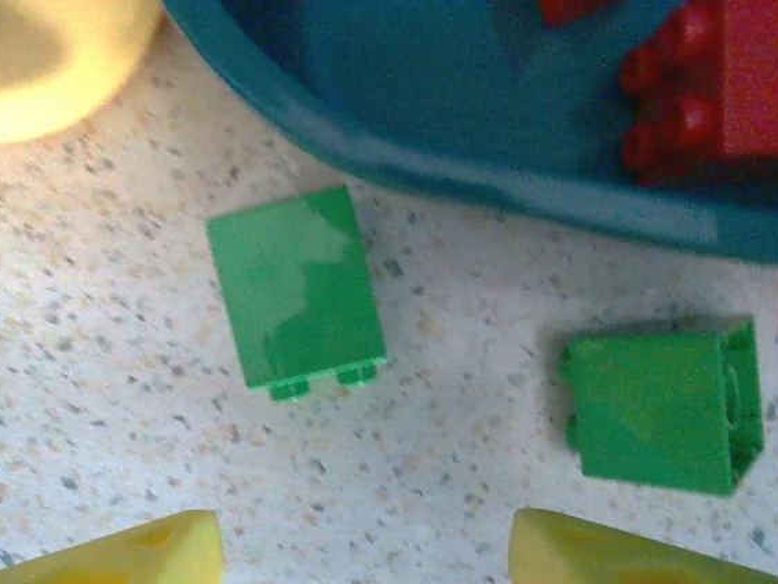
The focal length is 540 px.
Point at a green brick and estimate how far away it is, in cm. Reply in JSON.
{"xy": [667, 405], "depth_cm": 10.5}
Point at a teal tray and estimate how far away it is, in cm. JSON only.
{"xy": [459, 99], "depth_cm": 12.4}
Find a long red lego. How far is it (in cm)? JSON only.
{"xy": [709, 81], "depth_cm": 9.5}
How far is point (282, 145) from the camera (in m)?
0.128
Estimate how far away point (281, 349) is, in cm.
12.1
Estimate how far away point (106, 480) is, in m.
0.135
